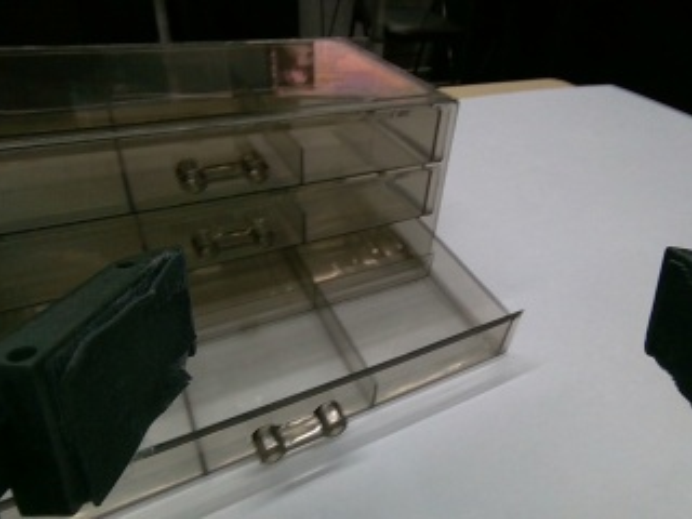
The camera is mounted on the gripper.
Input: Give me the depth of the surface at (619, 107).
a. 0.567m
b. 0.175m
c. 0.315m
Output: a.
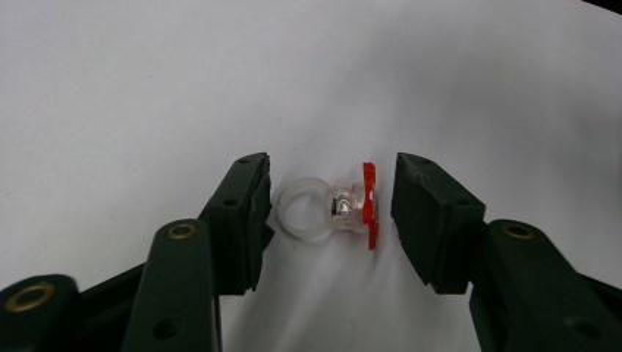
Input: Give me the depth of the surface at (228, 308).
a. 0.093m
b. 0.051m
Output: a.
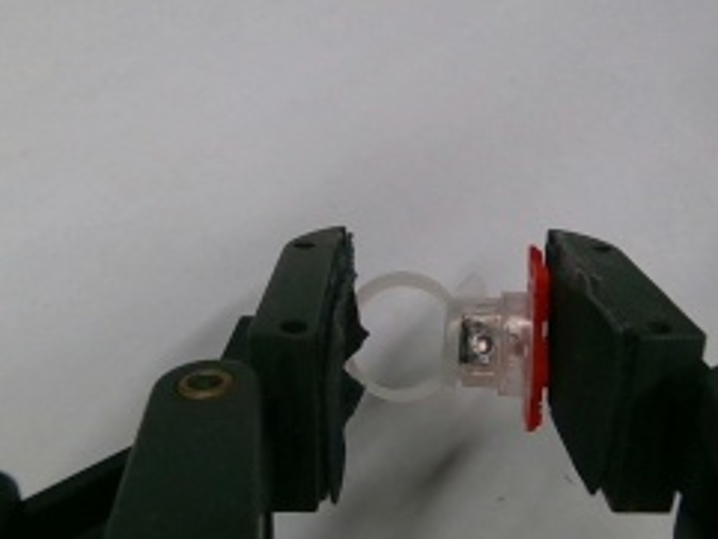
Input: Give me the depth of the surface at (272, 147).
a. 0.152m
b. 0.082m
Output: a.
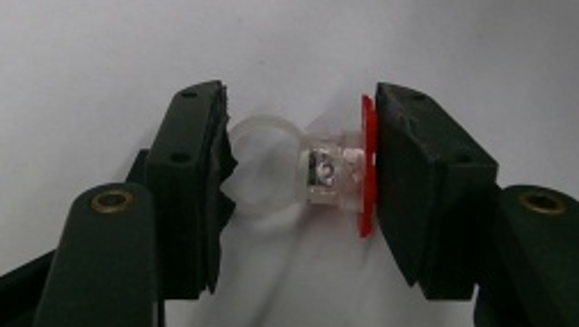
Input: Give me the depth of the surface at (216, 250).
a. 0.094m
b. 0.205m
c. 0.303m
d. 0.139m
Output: a.
